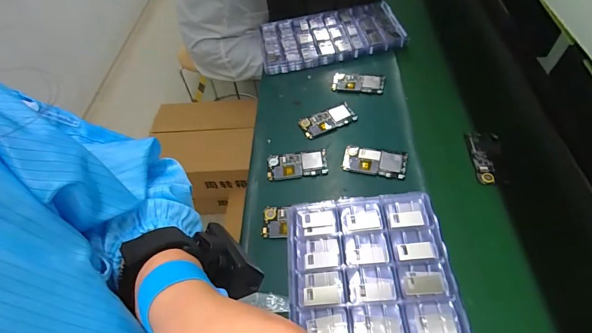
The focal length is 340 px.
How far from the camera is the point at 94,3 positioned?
1.097 metres

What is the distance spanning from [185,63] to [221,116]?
0.745 feet

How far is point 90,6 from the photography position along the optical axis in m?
1.106

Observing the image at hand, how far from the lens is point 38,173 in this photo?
181mm

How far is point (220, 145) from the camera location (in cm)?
119.1

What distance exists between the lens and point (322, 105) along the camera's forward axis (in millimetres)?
769

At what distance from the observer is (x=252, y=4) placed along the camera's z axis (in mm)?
920

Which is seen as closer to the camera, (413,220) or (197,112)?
(413,220)

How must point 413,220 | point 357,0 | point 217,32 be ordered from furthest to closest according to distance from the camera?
1. point 217,32
2. point 357,0
3. point 413,220

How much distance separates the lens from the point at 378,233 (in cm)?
46.1

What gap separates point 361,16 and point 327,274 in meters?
0.660

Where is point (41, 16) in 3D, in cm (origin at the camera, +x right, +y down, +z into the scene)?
(-85.5, -50.4, 115.3)

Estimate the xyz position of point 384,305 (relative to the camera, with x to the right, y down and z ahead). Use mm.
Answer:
(106, 166, 409)

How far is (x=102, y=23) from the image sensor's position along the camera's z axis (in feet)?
3.704

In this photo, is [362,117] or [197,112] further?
[197,112]

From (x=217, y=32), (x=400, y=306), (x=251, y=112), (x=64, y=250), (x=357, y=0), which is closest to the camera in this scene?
(x=64, y=250)

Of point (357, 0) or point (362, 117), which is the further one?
point (357, 0)

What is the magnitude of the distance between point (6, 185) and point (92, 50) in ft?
4.015

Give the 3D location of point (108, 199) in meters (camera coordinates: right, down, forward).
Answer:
(-0.121, 0.022, 0.220)

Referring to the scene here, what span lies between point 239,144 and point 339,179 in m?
0.598

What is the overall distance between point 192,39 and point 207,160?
411 mm

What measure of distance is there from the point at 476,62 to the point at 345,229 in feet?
3.082

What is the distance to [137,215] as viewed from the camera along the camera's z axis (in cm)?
25.2
